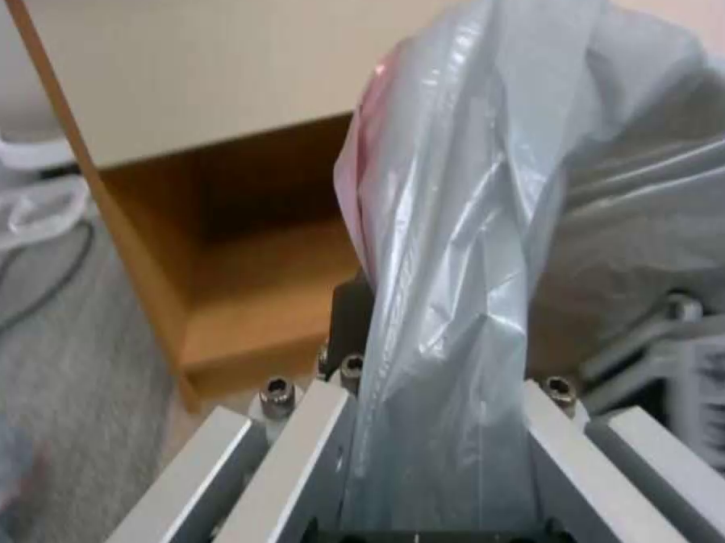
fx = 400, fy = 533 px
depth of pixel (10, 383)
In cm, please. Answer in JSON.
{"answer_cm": 57.8}

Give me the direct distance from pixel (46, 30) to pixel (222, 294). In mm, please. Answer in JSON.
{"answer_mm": 311}

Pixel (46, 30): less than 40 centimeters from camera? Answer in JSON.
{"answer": true}

